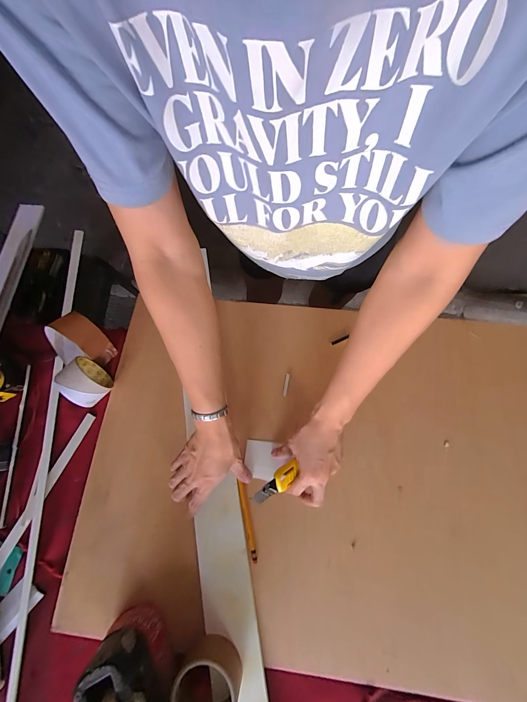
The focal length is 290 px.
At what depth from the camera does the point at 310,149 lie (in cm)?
23.0

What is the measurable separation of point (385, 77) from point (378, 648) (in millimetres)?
661

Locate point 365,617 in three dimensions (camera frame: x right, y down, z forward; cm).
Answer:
(15.3, 40.0, 43.2)

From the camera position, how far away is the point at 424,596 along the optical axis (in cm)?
42.9

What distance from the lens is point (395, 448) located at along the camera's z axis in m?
0.503

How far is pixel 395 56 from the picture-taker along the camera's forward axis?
169 millimetres

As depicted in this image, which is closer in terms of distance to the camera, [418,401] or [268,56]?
[268,56]

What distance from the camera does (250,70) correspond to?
17.7 cm

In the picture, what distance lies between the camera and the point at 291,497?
491 millimetres

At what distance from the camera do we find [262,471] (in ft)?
1.618

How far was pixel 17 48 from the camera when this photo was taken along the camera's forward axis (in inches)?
7.46

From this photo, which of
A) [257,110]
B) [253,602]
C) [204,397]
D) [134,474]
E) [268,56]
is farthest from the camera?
[134,474]

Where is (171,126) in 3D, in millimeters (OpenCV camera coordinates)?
(-73, -178, 229)

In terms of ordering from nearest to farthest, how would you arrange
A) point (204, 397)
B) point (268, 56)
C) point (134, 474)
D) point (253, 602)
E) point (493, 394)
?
point (268, 56) → point (204, 397) → point (253, 602) → point (134, 474) → point (493, 394)

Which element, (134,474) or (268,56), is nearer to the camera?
(268,56)

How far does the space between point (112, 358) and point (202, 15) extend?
1.734 ft

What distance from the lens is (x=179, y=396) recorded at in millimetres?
551

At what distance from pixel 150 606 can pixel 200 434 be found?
0.276m

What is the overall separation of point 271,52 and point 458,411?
1.891 ft

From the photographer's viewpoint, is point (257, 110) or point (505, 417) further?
point (505, 417)

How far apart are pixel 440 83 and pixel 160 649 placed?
687 mm

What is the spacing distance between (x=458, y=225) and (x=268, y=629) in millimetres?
577

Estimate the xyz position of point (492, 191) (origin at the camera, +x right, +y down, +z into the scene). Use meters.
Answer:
(0.168, -0.117, 0.211)
